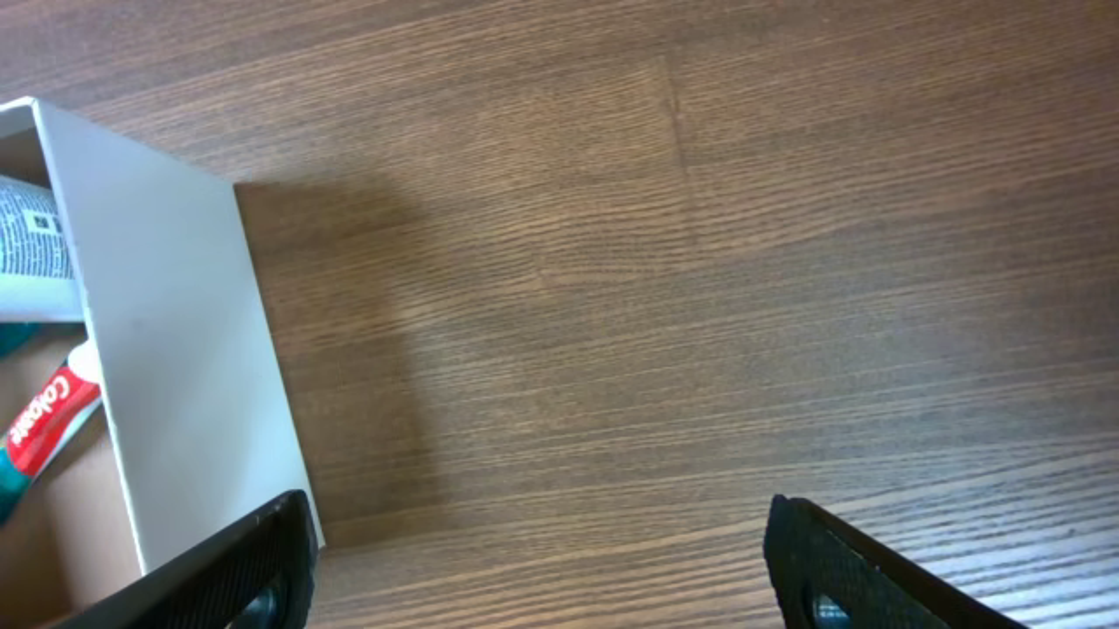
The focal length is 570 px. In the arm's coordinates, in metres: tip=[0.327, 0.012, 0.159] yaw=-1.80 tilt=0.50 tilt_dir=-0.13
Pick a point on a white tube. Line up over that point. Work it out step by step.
White tube: pixel (41, 297)
Going straight down, the gripper lands at: (574, 412)
Offset right in the image ≈ -0.188 m
Offset up in the image ≈ 0.045 m
Image right, in the arm's axes = (cos(yaw), sin(yaw)) = (cos(-1.80), sin(-1.80)) = (-0.227, -0.974)
Image up, in the arm's axes = (-sin(yaw), cos(yaw)) = (0.974, -0.227)
Move = offset right · image right + offset up · image up = -0.188 · (-0.227, -0.974) + 0.045 · (0.974, -0.227) = (0.087, 0.173) m
New position = tip + move = (0.327, 0.012) + (0.087, 0.173) = (0.414, 0.185) m
Distance to move = √(0.087² + 0.173²) = 0.194 m
Already lined up (within 0.02 m)? 0.194 ≥ 0.02, so no
